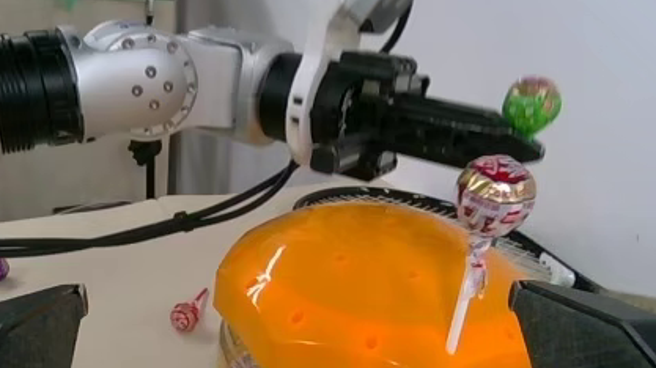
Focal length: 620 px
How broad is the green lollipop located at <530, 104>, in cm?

2.4cm.

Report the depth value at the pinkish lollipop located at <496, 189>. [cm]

19.6cm.

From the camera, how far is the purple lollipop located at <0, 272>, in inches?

22.7in.

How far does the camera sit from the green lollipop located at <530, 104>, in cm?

27.0cm.

